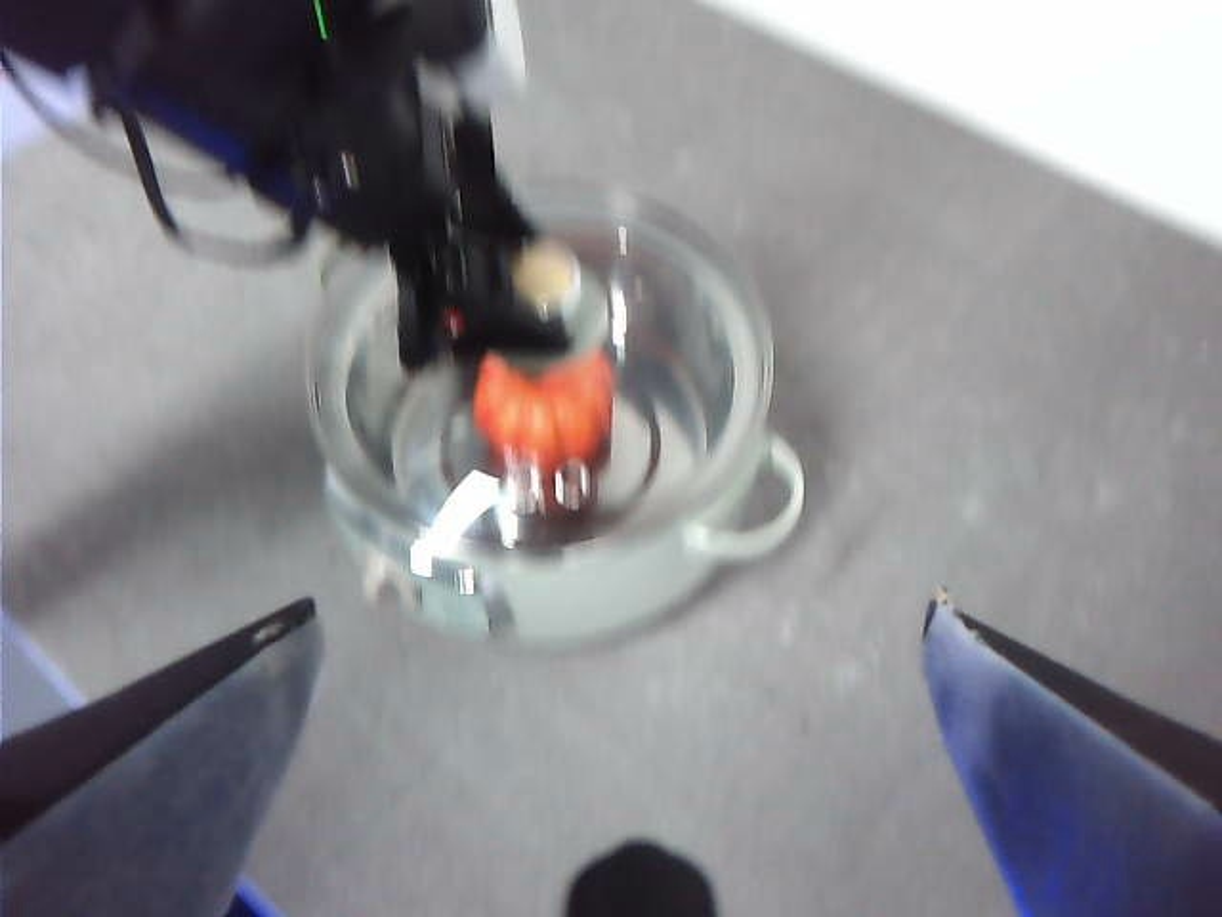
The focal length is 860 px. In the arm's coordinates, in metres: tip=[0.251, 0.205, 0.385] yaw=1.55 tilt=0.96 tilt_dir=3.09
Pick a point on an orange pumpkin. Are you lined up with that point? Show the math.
Orange pumpkin: pixel (545, 402)
Where the gripper would land if lowered straight down: (578, 904)
Gap right in the image ≈ -0.030 m
Gap up in the image ≈ 0.224 m
Image right, in the arm's axes = (cos(yaw), sin(yaw)) = (cos(1.55), sin(1.55)) = (0.021, 1.000)
Image up, in the arm's axes = (-sin(yaw), cos(yaw)) = (-1.000, 0.021)
Move = gap right × image right + gap up × image up = -0.030 × (0.021, 1.000) + 0.224 × (-1.000, 0.021) = (-0.225, -0.025) m
Goal = tip + move = (0.251, 0.205) + (-0.225, -0.025) = (0.026, 0.180) m
Length of the move = √((-0.225)² + (-0.025)²) = 0.226 m
Lined up (within 0.02 m)? 0.226 ≥ 0.02, so no
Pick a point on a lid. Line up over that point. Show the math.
Lid: pixel (707, 325)
Where the gripper would land if lowered straight down: (578, 904)
Gap right in the image ≈ 0.059 m
Gap up in the image ≈ 0.279 m
Image right, in the arm's axes = (cos(yaw), sin(yaw)) = (cos(1.55), sin(1.55)) = (0.021, 1.000)
Image up, in the arm's axes = (-sin(yaw), cos(yaw)) = (-1.000, 0.021)
Move = gap right × image right + gap up × image up = 0.059 × (0.021, 1.000) + 0.279 × (-1.000, 0.021) = (-0.278, 0.065) m
Goal = tip + move = (0.251, 0.205) + (-0.278, 0.065) = (-0.027, 0.270) m
Length of the move = √((-0.278)² + 0.065²) = 0.285 m
Already lined up (within 0.02 m)? 0.285 ≥ 0.02, so no
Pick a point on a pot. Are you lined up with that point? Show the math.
Pot: pixel (575, 595)
Where the gripper would land if lowered straight down: (578, 904)
Gap right in the image ≈ -0.009 m
Gap up in the image ≈ 0.123 m
Image right, in the arm's axes = (cos(yaw), sin(yaw)) = (cos(1.55), sin(1.55)) = (0.021, 1.000)
Image up, in the arm's axes = (-sin(yaw), cos(yaw)) = (-1.000, 0.021)
Move = gap right × image right + gap up × image up = -0.009 × (0.021, 1.000) + 0.123 × (-1.000, 0.021) = (-0.123, -0.006) m
Goal = tip + move = (0.251, 0.205) + (-0.123, -0.006) = (0.128, 0.199) m
Length of the move = √((-0.123)² + (-0.006)²) = 0.123 m
Lined up (within 0.02 m)? 0.123 ≥ 0.02, so no
